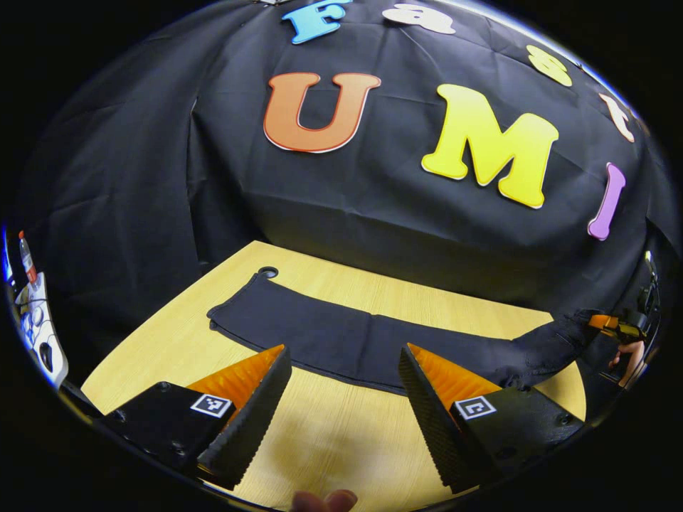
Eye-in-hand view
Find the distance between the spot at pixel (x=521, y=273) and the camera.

525mm

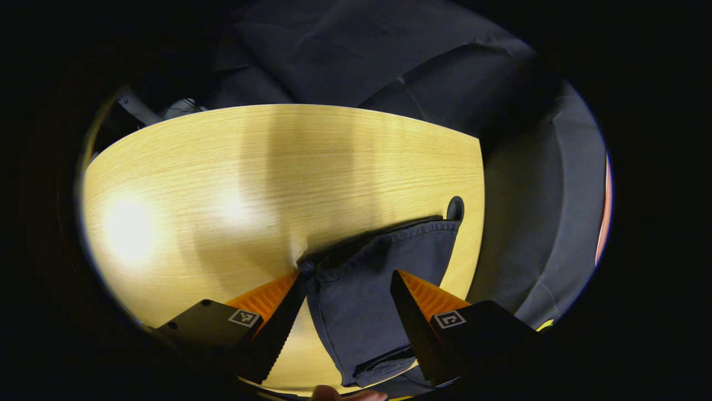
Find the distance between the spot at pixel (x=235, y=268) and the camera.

112mm

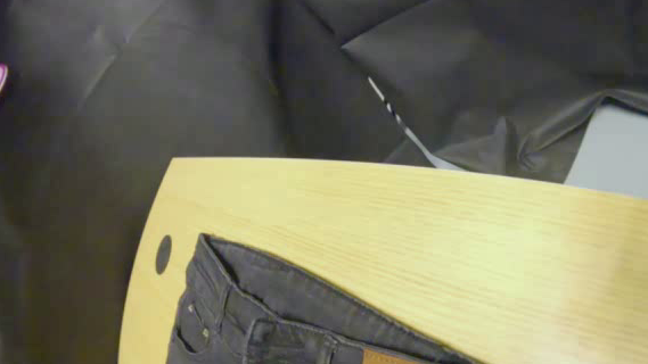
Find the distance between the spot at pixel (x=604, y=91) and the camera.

725mm

